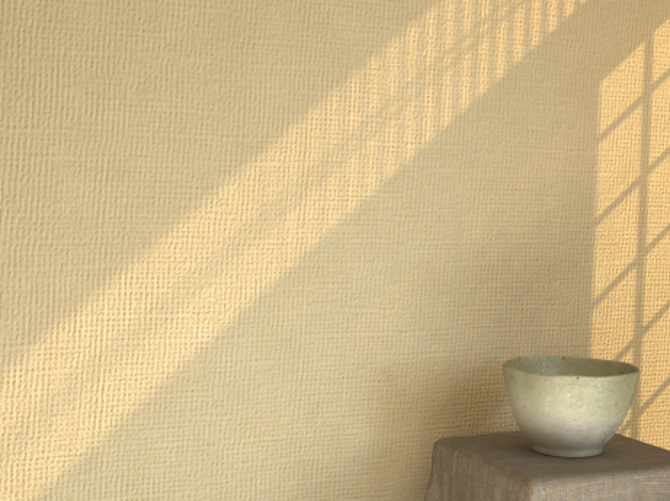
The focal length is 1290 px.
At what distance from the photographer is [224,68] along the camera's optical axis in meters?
3.36

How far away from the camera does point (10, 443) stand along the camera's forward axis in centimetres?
323

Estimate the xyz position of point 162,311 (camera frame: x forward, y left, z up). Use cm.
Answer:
(334, 43, -15)

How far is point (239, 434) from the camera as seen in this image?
135 inches

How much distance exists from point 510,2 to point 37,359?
5.32 feet

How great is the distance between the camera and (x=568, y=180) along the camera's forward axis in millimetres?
3771

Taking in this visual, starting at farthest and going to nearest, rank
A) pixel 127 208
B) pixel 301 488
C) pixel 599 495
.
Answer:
pixel 301 488, pixel 127 208, pixel 599 495

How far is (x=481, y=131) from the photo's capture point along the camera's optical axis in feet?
12.0

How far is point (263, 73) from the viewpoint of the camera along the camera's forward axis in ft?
11.1

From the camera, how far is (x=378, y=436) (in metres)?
3.60

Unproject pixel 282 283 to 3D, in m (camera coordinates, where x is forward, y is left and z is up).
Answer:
(3.46, 0.14, -0.09)

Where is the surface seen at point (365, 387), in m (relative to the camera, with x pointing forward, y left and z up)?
(3.57, -0.09, -0.38)

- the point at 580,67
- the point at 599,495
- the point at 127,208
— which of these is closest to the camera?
the point at 599,495

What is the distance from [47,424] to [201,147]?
0.78 metres

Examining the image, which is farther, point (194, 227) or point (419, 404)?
point (419, 404)

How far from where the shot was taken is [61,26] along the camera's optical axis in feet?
10.5

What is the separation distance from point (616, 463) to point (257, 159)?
121 centimetres

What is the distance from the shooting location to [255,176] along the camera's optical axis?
3408 mm

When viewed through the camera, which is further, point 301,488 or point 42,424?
point 301,488

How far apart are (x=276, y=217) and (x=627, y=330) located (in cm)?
119

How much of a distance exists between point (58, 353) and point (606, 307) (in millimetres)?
1611

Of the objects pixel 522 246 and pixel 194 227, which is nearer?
pixel 194 227

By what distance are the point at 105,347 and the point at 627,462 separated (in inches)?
52.9
